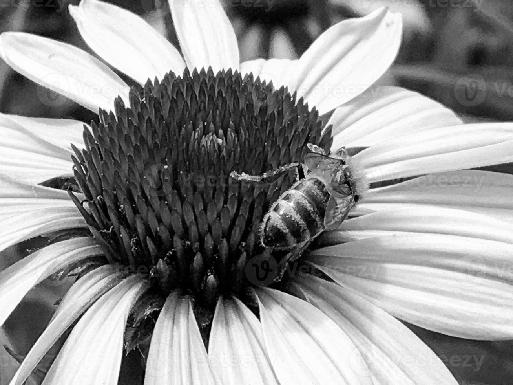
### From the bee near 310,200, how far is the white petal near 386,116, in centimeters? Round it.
3 centimeters

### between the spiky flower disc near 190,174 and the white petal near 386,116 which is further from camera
The white petal

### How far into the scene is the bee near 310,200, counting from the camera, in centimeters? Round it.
11 centimeters

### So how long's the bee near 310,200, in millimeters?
13 millimeters

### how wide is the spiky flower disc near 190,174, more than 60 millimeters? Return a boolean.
False

